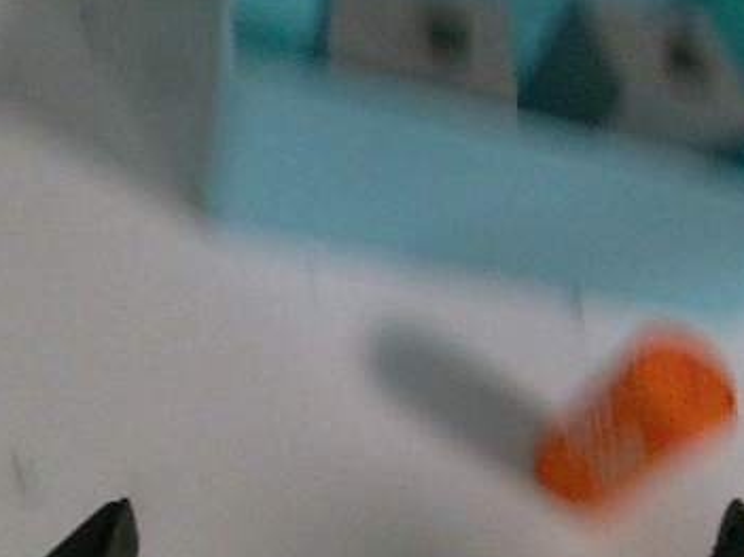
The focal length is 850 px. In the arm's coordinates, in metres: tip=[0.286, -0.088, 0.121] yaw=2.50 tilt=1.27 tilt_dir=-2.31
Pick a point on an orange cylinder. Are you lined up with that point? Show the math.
Orange cylinder: at (634, 418)
Going straight down, the gripper lands: below the image
Offset right in the image ≈ 0.157 m
Offset up in the image ≈ 0.141 m
Image right, in the arm's axes = (cos(yaw), sin(yaw)) = (cos(2.50), sin(2.50)) = (-0.801, 0.598)
Image up, in the arm's axes = (-sin(yaw), cos(yaw)) = (-0.598, -0.801)
Move = offset right · image right + offset up · image up = 0.157 · (-0.801, 0.598) + 0.141 · (-0.598, -0.801) = (-0.210, -0.019) m
New position = tip + move = (0.286, -0.088) + (-0.210, -0.019) = (0.076, -0.107) m
Length of the move = √((-0.210)² + (-0.019)²) = 0.211 m
Lined up (within 0.02 m)? 0.211 ≥ 0.02, so no
